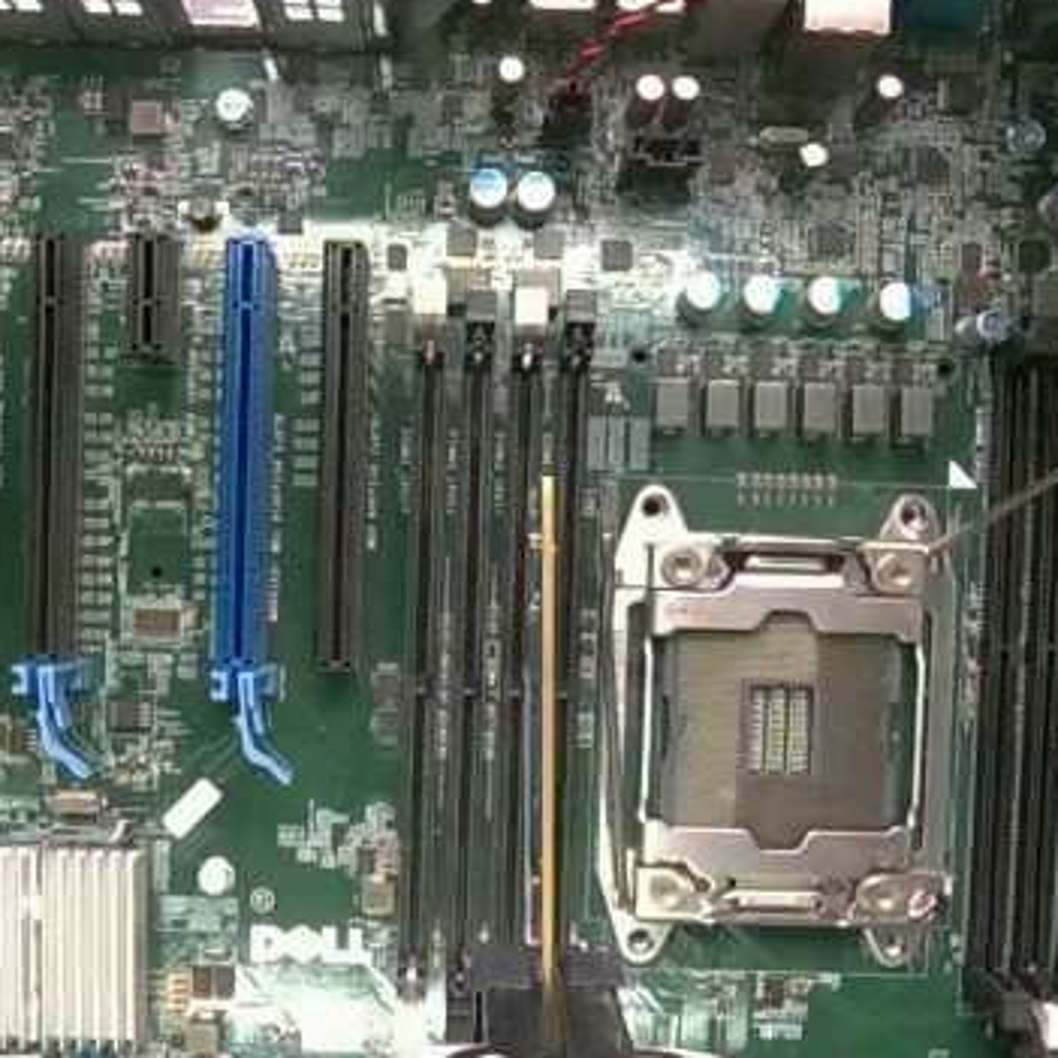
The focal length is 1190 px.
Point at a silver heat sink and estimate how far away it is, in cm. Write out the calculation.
Position in the image: (40, 944)
Endpoints: (37, 845), (37, 1044)
Apparent size = 1044 − 845 = 199 px
Physical size ≈ 4.3 cm
Depth = focal length × physical size ÷ apparent size = 1190 × 4.3 ÷ 199 = 25.7 cm
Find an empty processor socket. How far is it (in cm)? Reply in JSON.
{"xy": [770, 712], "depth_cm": 25.7}
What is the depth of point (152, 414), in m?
0.26
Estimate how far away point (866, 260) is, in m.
0.26
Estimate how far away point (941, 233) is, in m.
0.26
